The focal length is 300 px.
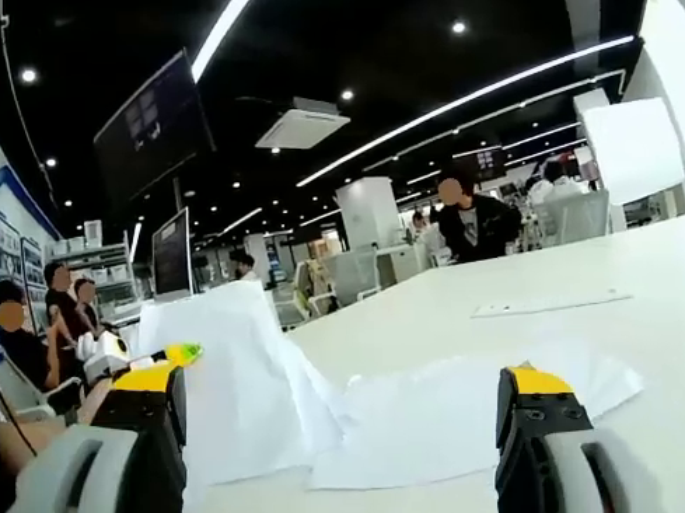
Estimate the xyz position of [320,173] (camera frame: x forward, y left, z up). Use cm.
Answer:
(509.6, 39.8, 147.8)

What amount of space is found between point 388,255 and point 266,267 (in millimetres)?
2286

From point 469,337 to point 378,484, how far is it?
287mm

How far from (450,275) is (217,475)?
906 mm

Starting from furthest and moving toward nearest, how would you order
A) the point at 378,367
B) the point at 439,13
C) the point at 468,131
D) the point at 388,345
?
the point at 468,131 > the point at 439,13 > the point at 388,345 > the point at 378,367

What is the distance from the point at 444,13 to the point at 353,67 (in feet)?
3.98

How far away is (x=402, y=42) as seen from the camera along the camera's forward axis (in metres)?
2.46

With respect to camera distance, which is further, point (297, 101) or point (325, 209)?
point (325, 209)

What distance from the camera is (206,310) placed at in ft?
1.28

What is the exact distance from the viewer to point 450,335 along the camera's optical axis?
0.44 meters

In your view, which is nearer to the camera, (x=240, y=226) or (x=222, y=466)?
(x=222, y=466)

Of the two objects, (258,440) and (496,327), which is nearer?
(258,440)

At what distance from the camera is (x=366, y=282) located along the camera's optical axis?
8.453ft

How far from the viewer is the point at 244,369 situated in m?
0.30

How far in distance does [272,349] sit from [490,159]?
3.11 m

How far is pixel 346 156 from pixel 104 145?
4421 mm

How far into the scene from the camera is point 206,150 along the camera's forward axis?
705 mm

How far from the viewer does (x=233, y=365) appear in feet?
1.00

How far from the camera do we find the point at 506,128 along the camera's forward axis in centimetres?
481.0

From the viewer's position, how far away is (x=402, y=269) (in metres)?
3.69

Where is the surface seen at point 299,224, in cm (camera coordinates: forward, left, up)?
(527.6, 78.3, 56.6)

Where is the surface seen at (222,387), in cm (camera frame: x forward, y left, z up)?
(27.9, 12.9, -14.4)

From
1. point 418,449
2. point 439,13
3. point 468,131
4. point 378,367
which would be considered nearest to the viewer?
point 418,449
